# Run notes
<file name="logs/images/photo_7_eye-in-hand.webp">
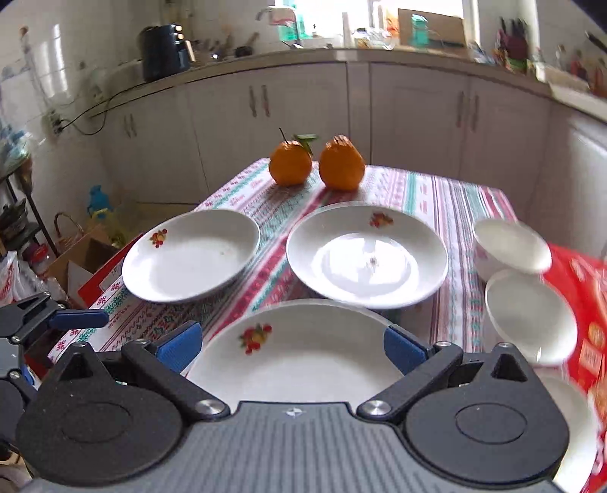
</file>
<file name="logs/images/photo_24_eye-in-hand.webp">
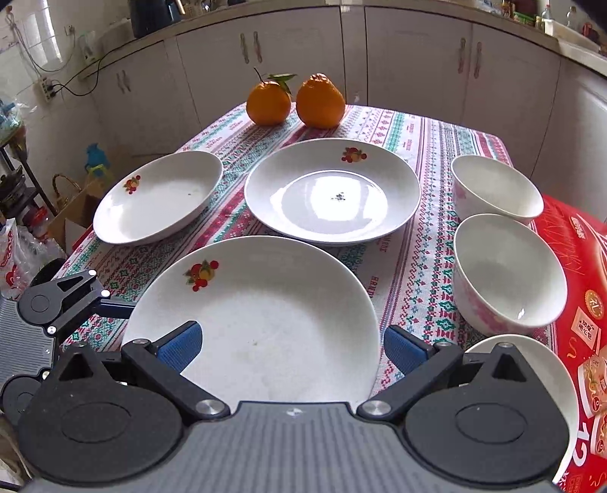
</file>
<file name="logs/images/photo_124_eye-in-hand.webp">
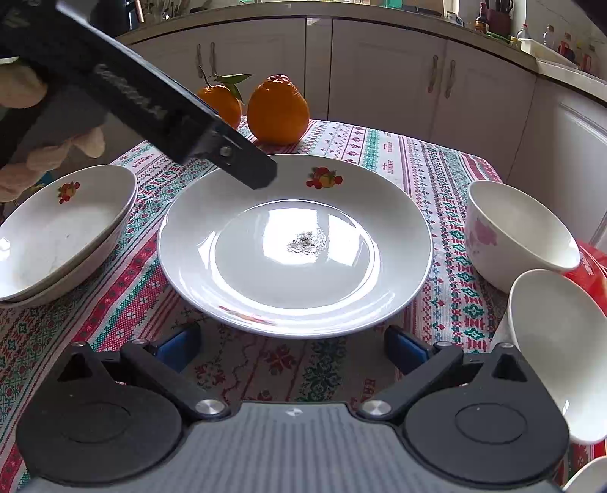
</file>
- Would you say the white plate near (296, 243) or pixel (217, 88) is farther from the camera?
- pixel (217, 88)
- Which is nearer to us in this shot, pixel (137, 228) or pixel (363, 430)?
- pixel (363, 430)
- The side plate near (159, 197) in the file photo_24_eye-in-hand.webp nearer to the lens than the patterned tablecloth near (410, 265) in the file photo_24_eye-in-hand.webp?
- no
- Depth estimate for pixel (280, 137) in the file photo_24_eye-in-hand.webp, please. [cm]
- 42.6 centimeters
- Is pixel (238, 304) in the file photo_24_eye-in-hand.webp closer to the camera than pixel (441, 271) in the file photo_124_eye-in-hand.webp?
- no
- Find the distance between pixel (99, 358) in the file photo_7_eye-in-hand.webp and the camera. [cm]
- 7.7 centimeters
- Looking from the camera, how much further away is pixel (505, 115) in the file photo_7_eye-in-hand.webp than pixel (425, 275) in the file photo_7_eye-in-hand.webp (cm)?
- 44.6 centimeters
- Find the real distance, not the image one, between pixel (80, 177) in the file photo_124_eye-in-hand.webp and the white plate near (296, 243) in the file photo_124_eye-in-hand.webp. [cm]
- 24.6 centimeters
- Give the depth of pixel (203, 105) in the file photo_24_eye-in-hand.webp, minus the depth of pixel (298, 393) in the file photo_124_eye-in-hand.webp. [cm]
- 104.6 centimeters
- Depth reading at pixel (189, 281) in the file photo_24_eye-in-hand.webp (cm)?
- 22.5 centimeters
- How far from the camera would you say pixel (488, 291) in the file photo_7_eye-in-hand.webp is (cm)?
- 20.6 centimeters
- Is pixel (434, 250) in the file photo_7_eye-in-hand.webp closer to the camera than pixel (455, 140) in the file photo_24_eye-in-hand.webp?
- yes
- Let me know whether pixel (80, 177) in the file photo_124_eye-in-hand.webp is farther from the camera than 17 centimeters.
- yes
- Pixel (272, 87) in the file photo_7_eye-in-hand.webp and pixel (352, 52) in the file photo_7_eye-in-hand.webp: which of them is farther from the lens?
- pixel (272, 87) in the file photo_7_eye-in-hand.webp
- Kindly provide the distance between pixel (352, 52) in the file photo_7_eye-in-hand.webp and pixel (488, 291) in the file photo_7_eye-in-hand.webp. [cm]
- 96.3 centimeters
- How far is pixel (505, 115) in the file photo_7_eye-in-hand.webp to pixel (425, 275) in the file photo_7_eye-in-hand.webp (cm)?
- 96.6 centimeters
